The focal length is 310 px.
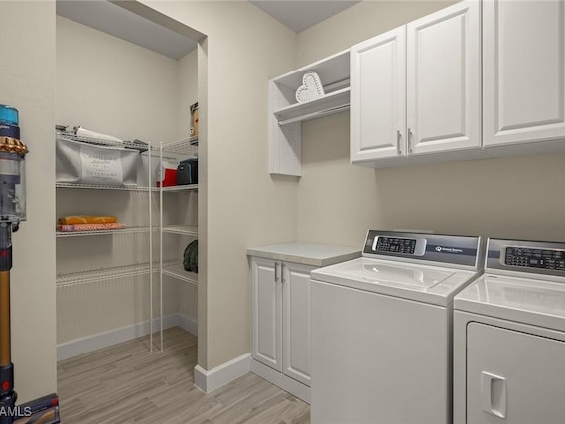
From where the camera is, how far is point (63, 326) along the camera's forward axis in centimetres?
247

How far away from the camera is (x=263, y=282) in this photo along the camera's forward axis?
2.21 m

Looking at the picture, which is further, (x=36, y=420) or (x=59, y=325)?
(x=59, y=325)

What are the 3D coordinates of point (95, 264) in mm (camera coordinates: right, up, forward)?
(-1580, -446, 2633)

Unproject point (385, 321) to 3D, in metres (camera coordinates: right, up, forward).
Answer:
(0.44, -0.46, 1.33)

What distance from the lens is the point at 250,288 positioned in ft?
7.60

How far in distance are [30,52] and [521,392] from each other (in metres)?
2.25

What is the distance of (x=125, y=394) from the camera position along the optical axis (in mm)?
2011

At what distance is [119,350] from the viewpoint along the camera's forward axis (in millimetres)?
2638

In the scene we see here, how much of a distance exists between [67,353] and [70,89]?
6.93 feet

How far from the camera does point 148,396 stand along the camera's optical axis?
199 cm

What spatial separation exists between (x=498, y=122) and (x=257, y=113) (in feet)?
5.07

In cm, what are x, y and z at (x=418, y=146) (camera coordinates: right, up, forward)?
(73, 35, 167)

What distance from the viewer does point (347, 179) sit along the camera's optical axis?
2.37 meters

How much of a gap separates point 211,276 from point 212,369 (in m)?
0.62

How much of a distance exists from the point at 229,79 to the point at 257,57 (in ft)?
1.20

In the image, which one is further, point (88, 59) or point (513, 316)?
point (88, 59)

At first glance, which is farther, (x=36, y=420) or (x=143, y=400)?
(x=143, y=400)

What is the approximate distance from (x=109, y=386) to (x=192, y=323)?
0.96 meters

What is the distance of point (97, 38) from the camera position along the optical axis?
8.74ft

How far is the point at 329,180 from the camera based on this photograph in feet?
8.14

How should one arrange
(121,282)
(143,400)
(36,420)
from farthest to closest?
(121,282) → (143,400) → (36,420)

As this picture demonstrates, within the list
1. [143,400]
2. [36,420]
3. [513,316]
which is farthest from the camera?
[143,400]
